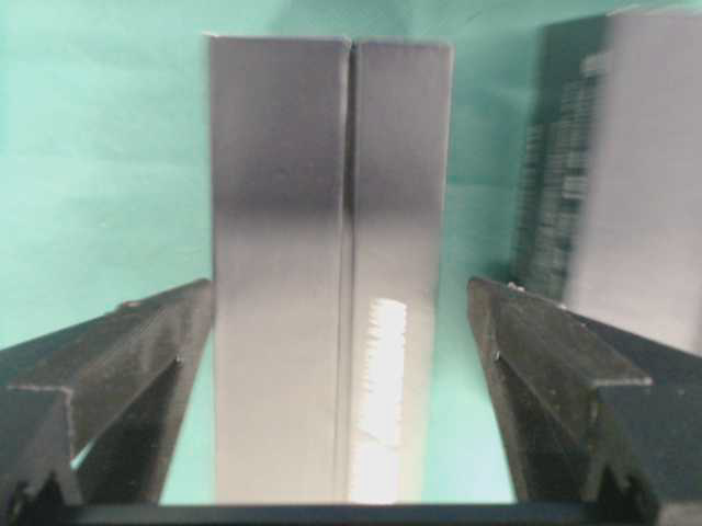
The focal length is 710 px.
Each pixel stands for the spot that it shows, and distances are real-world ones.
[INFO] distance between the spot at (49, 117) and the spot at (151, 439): 17.2 cm
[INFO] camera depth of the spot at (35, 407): 8.7 cm
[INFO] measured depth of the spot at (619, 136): 16.2 cm
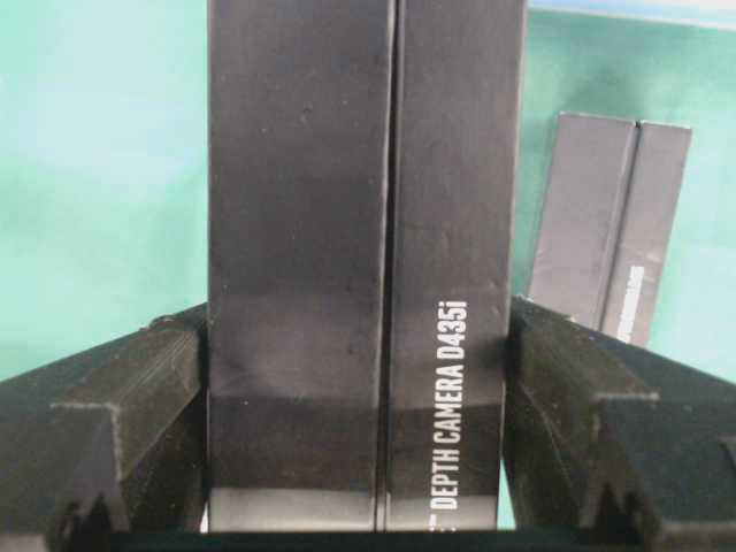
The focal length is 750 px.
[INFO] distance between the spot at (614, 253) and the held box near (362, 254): 22.8 cm
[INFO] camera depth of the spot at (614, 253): 32.0 cm
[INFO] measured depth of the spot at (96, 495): 8.7 cm
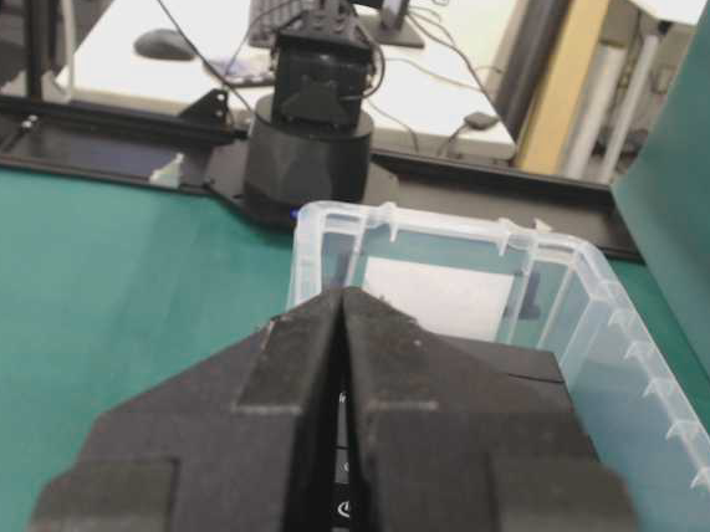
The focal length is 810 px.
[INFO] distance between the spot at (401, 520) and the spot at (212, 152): 83.6 cm
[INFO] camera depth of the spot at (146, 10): 140.5 cm
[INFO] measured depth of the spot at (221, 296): 66.1 cm
